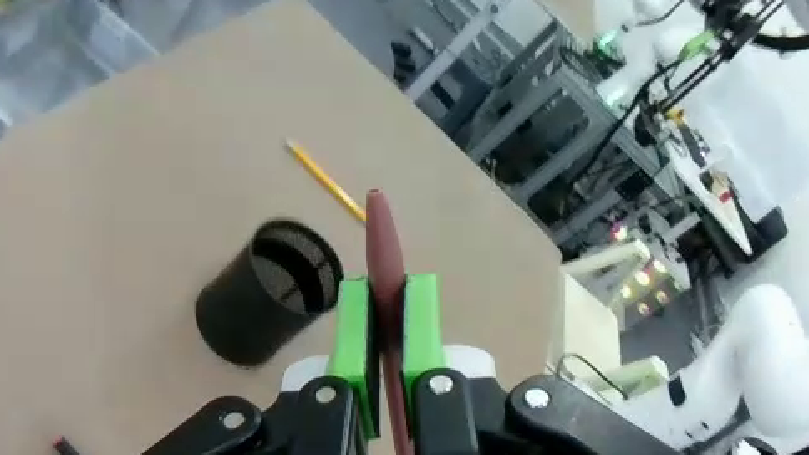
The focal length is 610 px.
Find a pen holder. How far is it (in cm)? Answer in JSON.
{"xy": [254, 332], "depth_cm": 44.2}
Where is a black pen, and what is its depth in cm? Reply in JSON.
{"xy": [61, 445], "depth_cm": 32.8}
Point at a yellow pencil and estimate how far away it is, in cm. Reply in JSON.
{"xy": [300, 153], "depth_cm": 68.2}
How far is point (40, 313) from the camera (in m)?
0.38
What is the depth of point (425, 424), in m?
0.10
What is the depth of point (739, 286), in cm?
365.5
